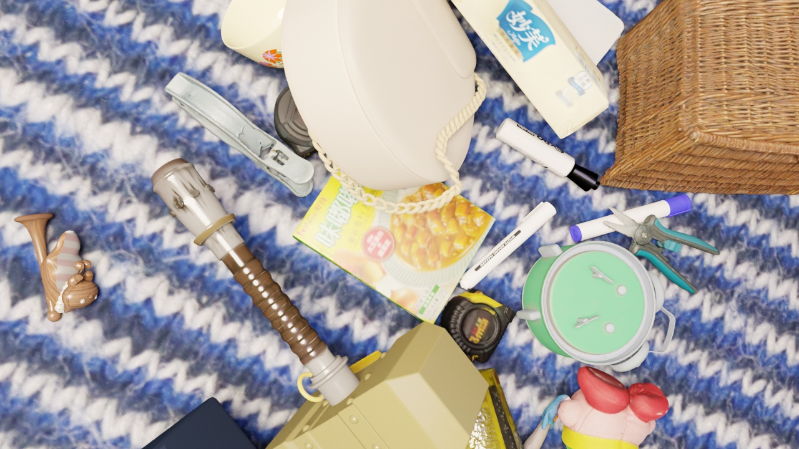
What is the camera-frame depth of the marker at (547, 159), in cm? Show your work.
Opposite edges: (499, 126), (597, 186)
Real span across the view ≈ 12.6 cm
Span in pixels = √((597 − 499)² + (186 − 126)²) = 115 px
Focal length ≈ 570 px
Depth = focal length × real span ÷ span in pixels = 570 × 12.6 ÷ 115 = 62.5 cm
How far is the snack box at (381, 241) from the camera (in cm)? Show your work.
Opposite edges: (324, 185), (462, 276)
Real span across the view ≈ 17.0 cm
Span in pixels = √((462 − 324)² + (276 − 185)²) = 165 px
Depth = focal length × real span ÷ span in pixels = 570 × 17.0 ÷ 165 = 58.7 cm
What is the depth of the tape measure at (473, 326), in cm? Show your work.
Opposite edges: (444, 307), (500, 340)
Real span across the view ≈ 6.6 cm
Span in pixels = √((500 − 444)² + (340 − 307)²) = 65 px
Depth = focal length × real span ÷ span in pixels = 570 × 6.6 ÷ 65 = 57.9 cm
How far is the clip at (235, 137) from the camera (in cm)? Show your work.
Opposite edges: (170, 81), (312, 187)
Real span across the view ≈ 17.6 cm
Span in pixels = √((312 − 170)² + (187 − 81)²) = 177 px
Depth = focal length × real span ÷ span in pixels = 570 × 17.6 ÷ 177 = 56.7 cm
